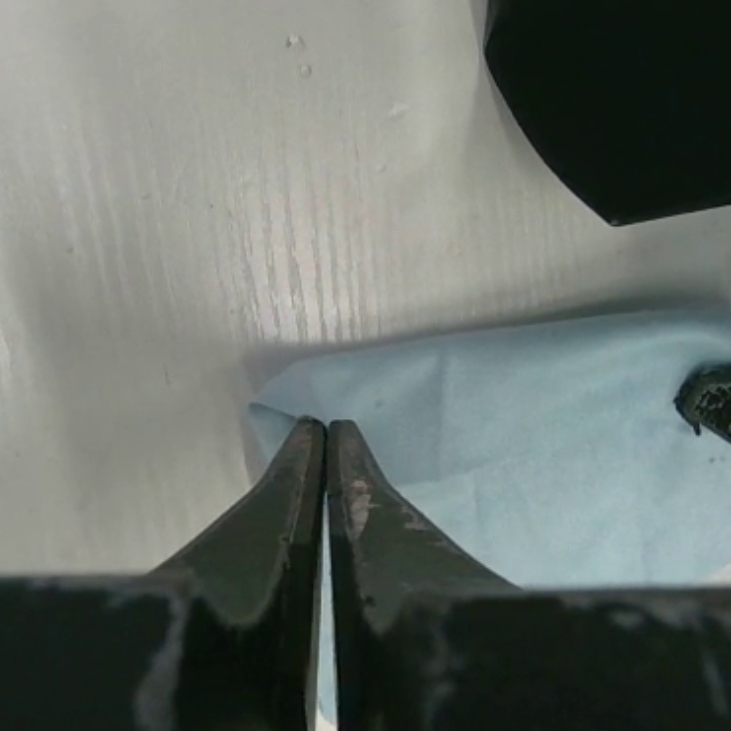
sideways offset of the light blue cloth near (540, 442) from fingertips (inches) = right 2
